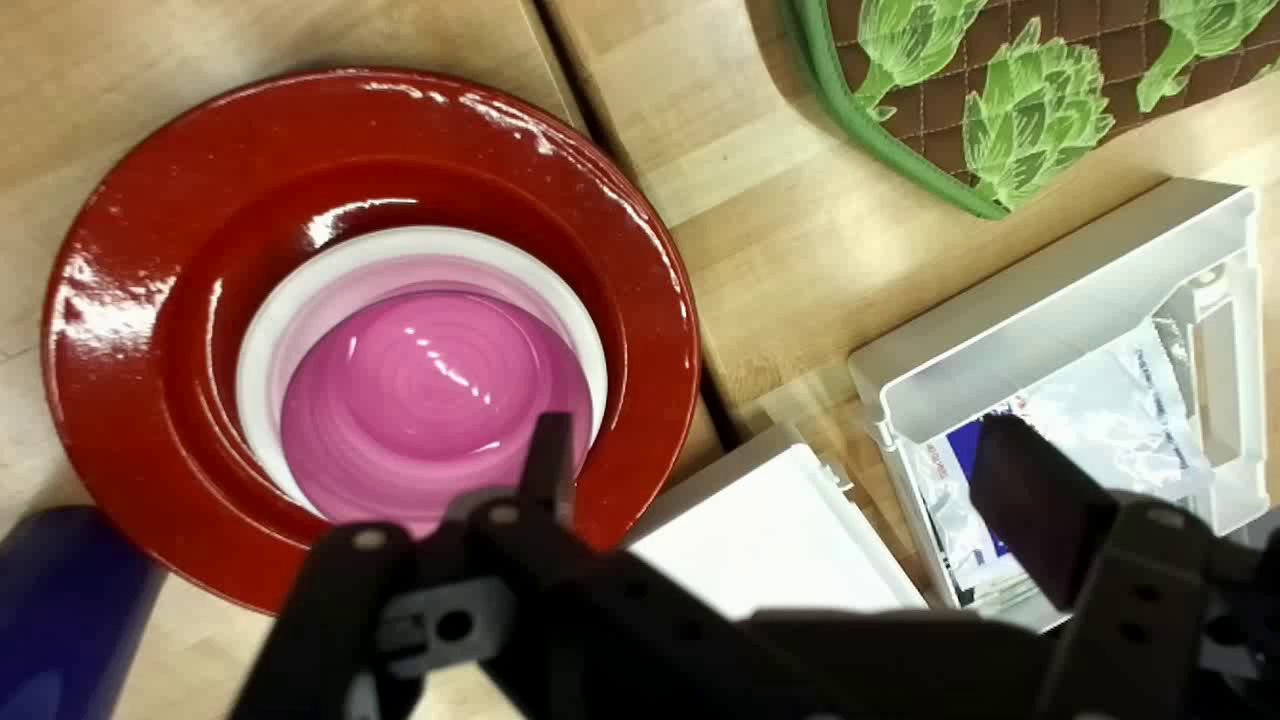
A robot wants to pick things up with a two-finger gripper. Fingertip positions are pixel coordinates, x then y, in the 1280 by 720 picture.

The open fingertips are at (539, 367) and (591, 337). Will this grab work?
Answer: Yes

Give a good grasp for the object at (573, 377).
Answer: [[527, 361], [595, 325]]

